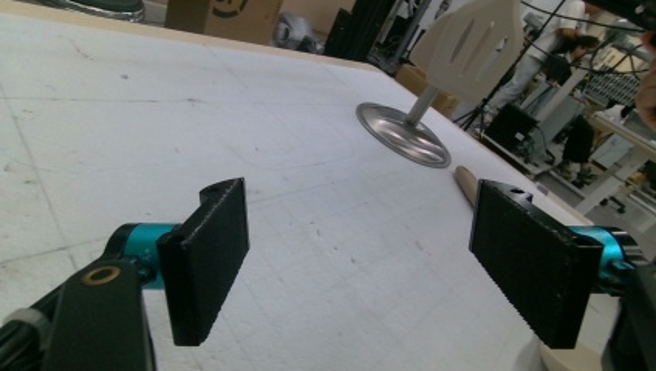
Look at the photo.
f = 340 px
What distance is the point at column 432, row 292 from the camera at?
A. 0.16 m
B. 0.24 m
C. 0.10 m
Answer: B
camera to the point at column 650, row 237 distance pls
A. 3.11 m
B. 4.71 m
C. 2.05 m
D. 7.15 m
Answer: A
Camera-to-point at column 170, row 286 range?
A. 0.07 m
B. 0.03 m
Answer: A
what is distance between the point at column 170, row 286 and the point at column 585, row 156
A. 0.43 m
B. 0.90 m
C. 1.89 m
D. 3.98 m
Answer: D
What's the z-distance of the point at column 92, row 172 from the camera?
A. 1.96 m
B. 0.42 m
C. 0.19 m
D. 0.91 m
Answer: C
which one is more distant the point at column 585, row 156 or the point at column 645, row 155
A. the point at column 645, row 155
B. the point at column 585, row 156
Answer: B
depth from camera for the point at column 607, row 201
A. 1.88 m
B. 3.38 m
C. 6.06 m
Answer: B
